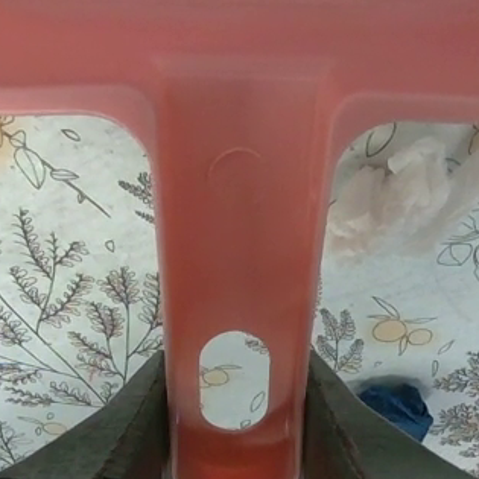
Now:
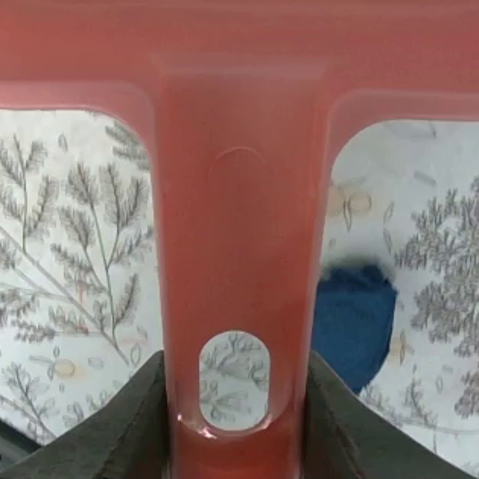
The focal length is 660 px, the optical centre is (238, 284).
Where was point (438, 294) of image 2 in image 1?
[465, 412]
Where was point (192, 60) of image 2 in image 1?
moved
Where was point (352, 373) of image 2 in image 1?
out of view
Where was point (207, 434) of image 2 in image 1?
moved
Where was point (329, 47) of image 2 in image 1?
moved
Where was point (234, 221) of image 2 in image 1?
moved
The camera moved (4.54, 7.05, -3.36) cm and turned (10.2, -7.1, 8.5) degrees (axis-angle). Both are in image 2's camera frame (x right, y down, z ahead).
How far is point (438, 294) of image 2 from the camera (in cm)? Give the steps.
Match in image 1: (465, 412)
Lens distortion: small
Corrected for the turn = (465, 412) rotated by (-10.2, 7.1, -8.5) degrees = (603, 504)
Shift in y = 504 - 294 = 210 px
Pixels from centre = 504 - 284 = 220 px
Depth = (focal length · move down - pixels from centre · move ahead) / shift = (660 · 7.05 - 220 · (-3.36)) / 210 = (4653 - (-739.2)) / 210 = 5392.2 / 210 = 25.7 cm
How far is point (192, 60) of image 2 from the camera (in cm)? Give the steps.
Match in image 1: it moved, so can't triangulate
Estimated depth ≈ 9.2 cm
